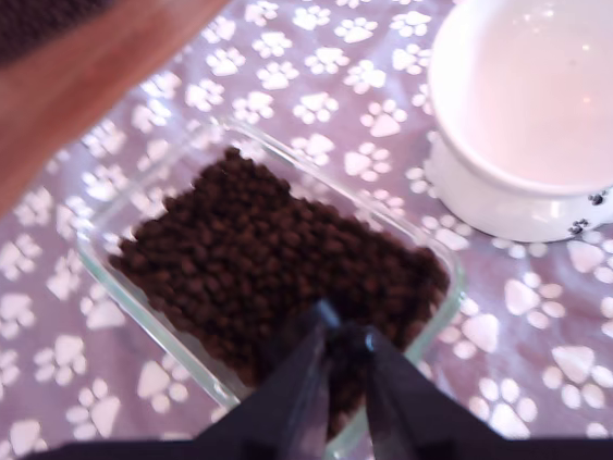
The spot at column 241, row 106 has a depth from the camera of 39.1 centimetres.
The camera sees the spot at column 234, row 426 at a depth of 8.3 centimetres.
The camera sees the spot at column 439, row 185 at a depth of 31.2 centimetres.
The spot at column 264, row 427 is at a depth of 8.2 centimetres.
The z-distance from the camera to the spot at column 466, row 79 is 28.1 centimetres.
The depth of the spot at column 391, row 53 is 39.0 centimetres.
